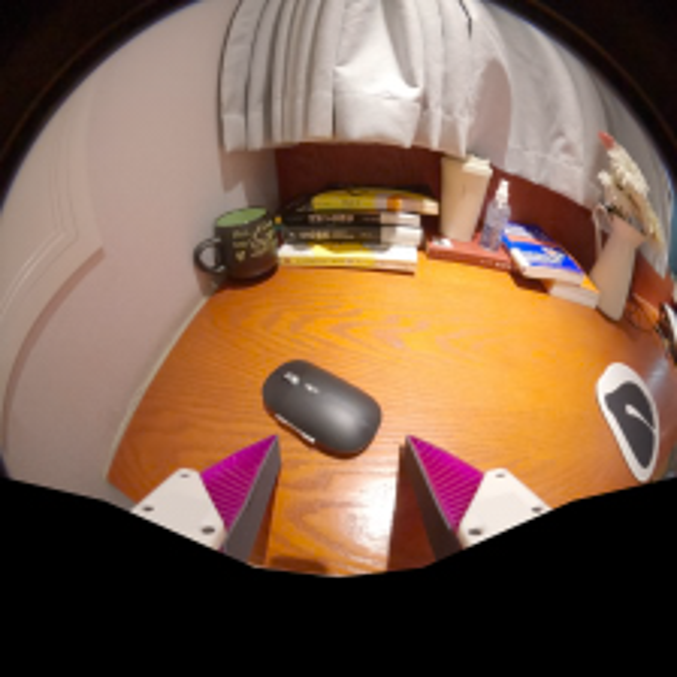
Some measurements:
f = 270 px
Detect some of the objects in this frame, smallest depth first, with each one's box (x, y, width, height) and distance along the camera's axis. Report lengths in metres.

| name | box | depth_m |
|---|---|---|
| black computer mouse | [263, 360, 118, 96] | 0.195 |
| dark green mug | [193, 209, 85, 72] | 0.314 |
| white paper cup | [438, 157, 55, 85] | 0.337 |
| clear spray bottle | [481, 178, 30, 73] | 0.347 |
| book | [502, 224, 84, 60] | 0.357 |
| book | [278, 242, 139, 30] | 0.364 |
| book | [311, 187, 127, 28] | 0.371 |
| book | [281, 224, 142, 24] | 0.379 |
| book | [426, 233, 88, 39] | 0.391 |
| book | [275, 196, 145, 31] | 0.398 |

